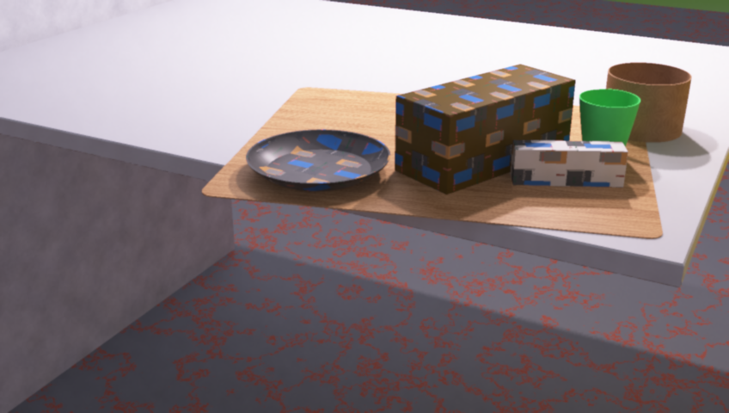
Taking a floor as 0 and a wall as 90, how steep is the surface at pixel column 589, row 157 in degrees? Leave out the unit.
90
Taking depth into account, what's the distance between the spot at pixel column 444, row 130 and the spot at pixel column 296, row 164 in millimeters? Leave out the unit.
211
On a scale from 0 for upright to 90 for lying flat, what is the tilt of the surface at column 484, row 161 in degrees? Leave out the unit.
0
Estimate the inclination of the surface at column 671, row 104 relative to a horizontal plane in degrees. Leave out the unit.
89
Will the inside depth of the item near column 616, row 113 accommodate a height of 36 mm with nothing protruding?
Yes.
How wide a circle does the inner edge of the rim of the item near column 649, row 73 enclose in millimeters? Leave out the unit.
108
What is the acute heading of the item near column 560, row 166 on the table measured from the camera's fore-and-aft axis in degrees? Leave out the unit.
87
